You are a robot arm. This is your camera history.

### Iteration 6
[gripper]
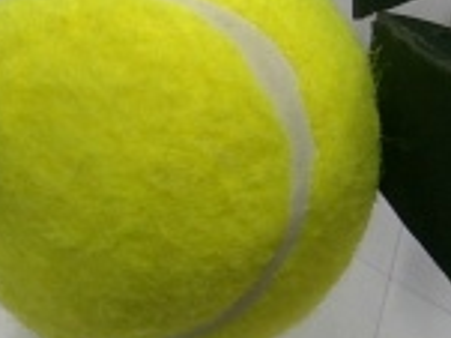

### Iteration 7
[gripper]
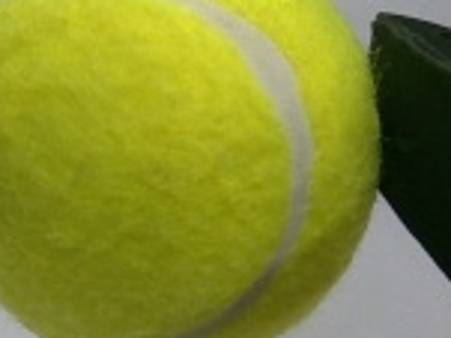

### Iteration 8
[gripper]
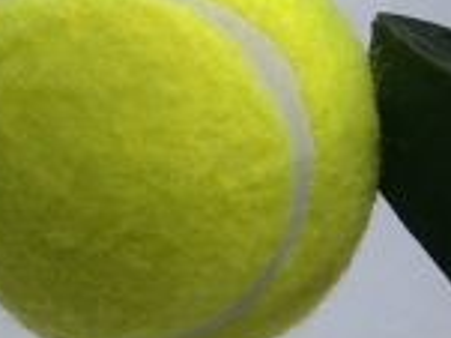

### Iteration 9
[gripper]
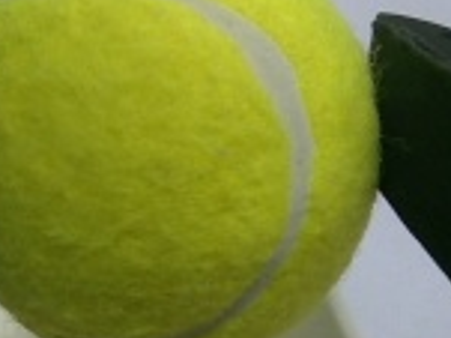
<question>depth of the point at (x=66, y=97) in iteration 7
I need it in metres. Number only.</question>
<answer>0.082</answer>

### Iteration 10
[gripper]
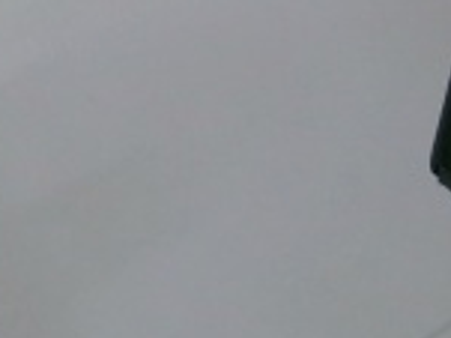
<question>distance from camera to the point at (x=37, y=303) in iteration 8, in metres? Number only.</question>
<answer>0.094</answer>
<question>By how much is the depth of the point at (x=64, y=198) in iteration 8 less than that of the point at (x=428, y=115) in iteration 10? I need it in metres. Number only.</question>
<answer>0.274</answer>
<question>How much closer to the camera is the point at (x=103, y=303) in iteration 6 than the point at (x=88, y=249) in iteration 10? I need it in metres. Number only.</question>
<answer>0.169</answer>
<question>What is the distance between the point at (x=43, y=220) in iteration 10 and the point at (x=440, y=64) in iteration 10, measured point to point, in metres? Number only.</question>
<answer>0.245</answer>
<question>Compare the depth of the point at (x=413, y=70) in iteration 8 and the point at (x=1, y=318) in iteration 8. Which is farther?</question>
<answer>point at (x=1, y=318) in iteration 8</answer>
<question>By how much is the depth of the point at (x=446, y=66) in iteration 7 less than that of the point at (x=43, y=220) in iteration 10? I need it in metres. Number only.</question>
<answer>0.166</answer>
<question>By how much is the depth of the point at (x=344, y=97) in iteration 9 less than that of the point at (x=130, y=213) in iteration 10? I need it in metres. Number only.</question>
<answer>0.179</answer>
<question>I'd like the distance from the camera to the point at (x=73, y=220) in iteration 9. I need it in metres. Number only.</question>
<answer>0.086</answer>
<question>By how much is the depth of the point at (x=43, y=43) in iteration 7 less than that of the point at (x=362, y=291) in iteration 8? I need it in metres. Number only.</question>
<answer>0.265</answer>
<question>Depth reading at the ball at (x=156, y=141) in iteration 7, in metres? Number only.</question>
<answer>0.082</answer>
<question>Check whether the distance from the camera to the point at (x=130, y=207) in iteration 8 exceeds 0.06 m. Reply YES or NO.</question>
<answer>YES</answer>
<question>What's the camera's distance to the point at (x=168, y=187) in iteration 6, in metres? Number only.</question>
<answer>0.085</answer>
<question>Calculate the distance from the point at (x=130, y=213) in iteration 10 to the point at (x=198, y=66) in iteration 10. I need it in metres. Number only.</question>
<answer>0.097</answer>
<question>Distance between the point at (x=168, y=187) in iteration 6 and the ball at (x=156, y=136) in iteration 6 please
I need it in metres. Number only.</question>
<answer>0.007</answer>
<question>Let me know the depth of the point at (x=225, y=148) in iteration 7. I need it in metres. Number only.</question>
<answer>0.084</answer>
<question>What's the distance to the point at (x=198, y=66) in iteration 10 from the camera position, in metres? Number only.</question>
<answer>0.335</answer>
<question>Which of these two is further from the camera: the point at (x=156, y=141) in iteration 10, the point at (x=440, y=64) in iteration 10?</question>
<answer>point at (x=440, y=64) in iteration 10</answer>
